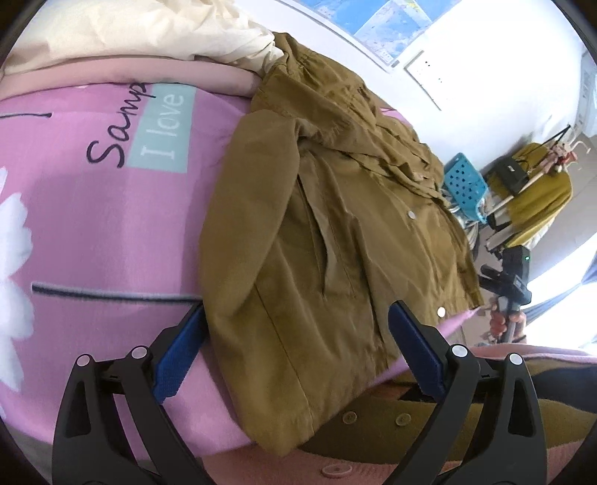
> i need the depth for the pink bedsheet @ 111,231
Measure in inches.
~3.9 inches.
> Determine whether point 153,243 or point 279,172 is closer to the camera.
Point 153,243.
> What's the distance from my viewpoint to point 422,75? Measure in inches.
~17.0 inches.
